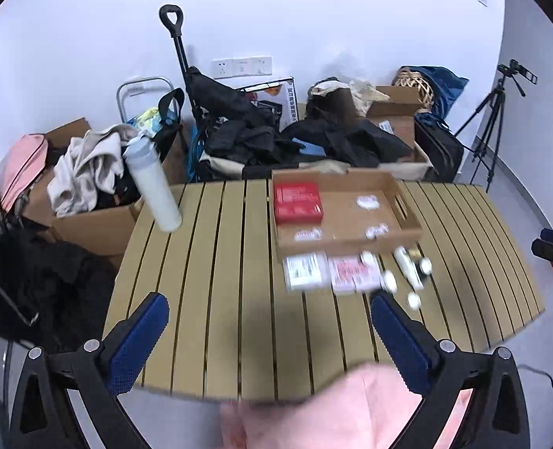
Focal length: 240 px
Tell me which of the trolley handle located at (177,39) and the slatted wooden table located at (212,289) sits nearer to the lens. slatted wooden table
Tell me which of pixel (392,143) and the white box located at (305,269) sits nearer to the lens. white box located at (305,269)
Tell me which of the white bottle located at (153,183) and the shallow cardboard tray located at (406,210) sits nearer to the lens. white bottle
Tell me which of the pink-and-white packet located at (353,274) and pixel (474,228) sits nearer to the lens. pink-and-white packet located at (353,274)
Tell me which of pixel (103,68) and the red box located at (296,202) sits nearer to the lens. red box located at (296,202)
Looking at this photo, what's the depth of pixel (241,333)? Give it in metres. 0.378
